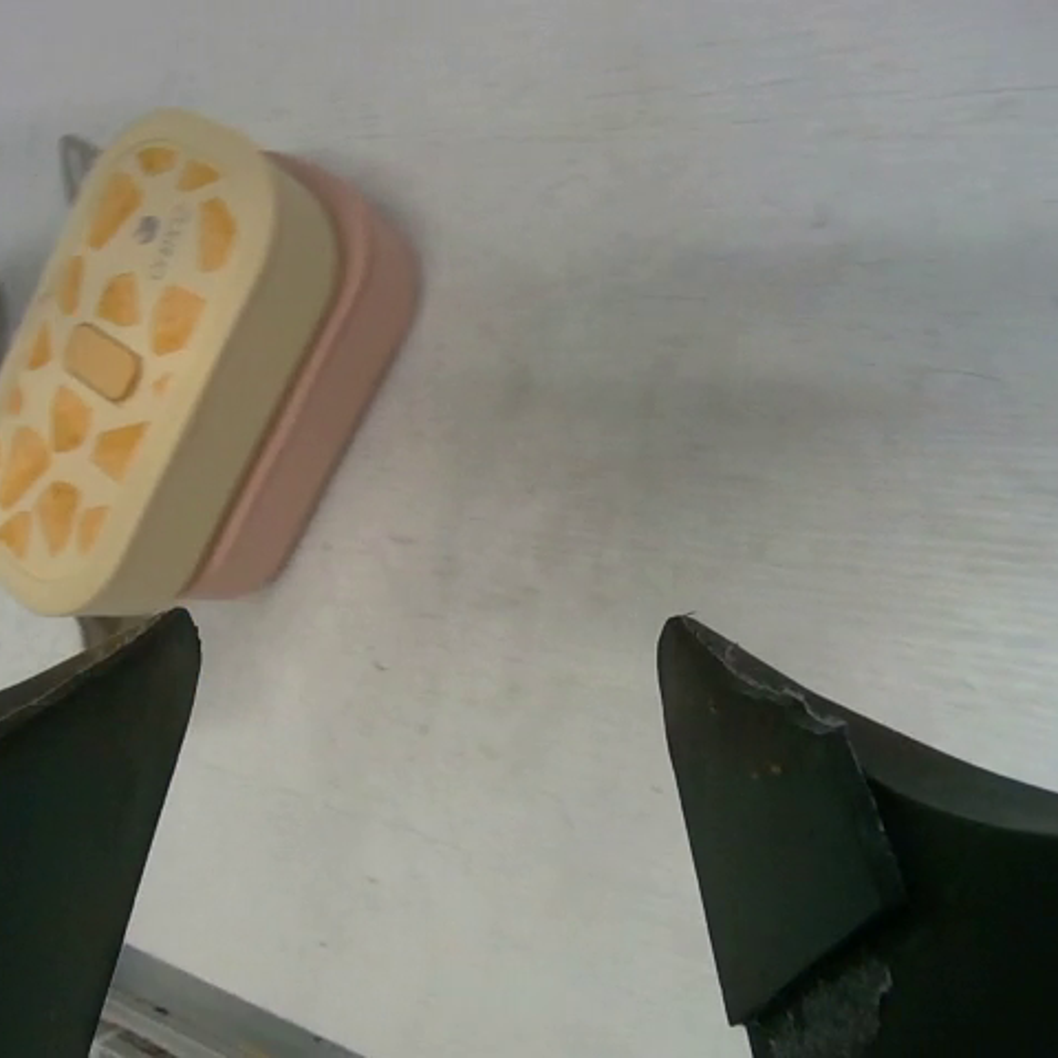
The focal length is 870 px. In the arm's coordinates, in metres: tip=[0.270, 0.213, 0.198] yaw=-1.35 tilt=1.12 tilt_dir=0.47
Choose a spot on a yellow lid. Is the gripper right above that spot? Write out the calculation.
Yellow lid: at (184, 296)
Going straight down, the gripper lands at: (676, 666)
Gap right in the image: about -0.139 m
Gap up in the image: about 0.124 m
Image right, in the arm's axes = (cos(yaw), sin(yaw)) = (cos(-1.35), sin(-1.35)) = (0.219, -0.976)
Image up, in the arm's axes = (-sin(yaw), cos(yaw)) = (0.976, 0.219)
Move = gap right * image right + gap up * image up = -0.139 * (0.219, -0.976) + 0.124 * (0.976, 0.219) = (0.091, 0.163) m
Goal = tip + move = (0.270, 0.213) + (0.091, 0.163) = (0.361, 0.376) m
Distance to move = sqrt(0.091^2 + 0.163^2) = 0.187 m
Lined up (within 0.02 m)? 0.187 >= 0.02, so no
